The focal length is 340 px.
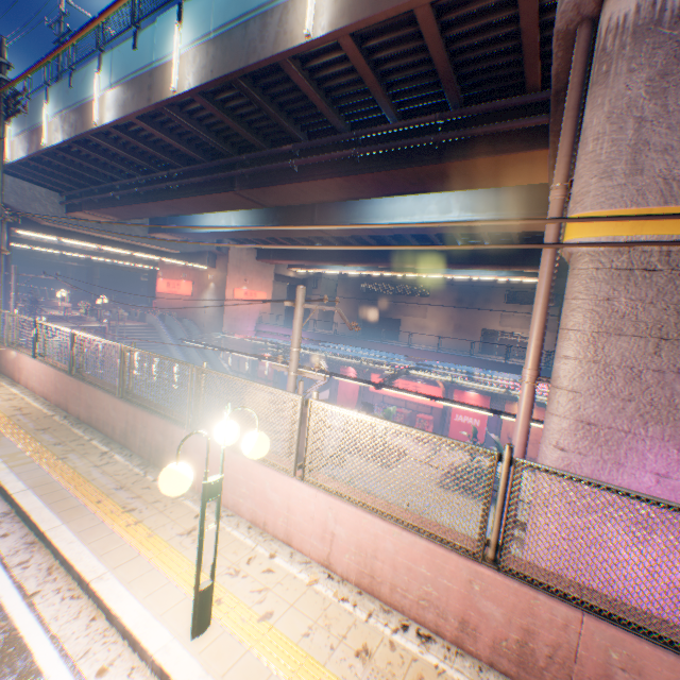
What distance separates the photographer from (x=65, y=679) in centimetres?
319

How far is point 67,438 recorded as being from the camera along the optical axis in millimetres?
7605

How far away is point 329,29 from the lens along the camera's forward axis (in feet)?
23.7

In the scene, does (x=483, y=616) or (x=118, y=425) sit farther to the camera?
(x=118, y=425)

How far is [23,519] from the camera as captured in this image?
17.0 feet

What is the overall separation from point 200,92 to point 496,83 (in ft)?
26.6

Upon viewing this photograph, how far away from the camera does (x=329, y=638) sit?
3658 millimetres

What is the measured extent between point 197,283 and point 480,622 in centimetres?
3778

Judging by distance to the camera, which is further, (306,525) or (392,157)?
(392,157)

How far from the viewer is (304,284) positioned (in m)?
45.8

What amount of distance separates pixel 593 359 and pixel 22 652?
7.06 metres

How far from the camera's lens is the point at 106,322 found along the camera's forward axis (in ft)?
98.9

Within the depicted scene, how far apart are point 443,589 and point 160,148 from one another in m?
17.7

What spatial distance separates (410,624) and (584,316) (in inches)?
170

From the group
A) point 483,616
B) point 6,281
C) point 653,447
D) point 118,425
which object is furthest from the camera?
point 6,281

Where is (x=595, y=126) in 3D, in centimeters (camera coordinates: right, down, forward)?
(325, -271, 432)

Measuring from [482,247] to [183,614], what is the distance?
16.2 feet

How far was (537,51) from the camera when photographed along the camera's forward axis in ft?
22.8

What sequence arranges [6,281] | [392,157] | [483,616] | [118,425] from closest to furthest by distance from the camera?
[483,616]
[118,425]
[392,157]
[6,281]

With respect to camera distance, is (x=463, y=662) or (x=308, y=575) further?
(x=308, y=575)

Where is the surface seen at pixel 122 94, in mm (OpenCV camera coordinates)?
(-7564, -8563, 11836)

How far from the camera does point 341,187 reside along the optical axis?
1205 centimetres

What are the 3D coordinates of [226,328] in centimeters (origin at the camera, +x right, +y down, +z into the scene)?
(-1145, -113, 3441)
